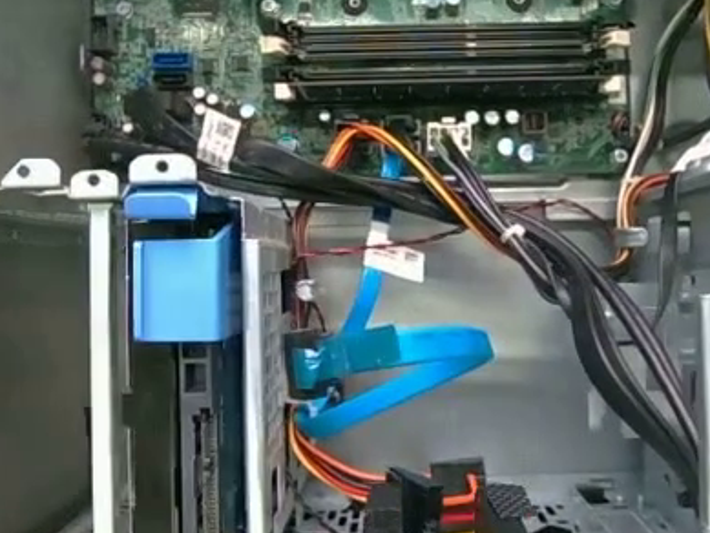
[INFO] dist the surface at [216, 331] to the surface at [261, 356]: 19 millimeters
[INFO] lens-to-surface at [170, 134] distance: 269 millimeters
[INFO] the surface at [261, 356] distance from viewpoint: 201 millimeters
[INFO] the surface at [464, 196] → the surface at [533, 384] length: 115 millimeters
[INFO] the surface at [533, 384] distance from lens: 340 millimeters
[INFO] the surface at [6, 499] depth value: 248 millimeters
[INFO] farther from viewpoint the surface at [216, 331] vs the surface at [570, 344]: the surface at [570, 344]
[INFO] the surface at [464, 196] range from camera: 272 millimeters
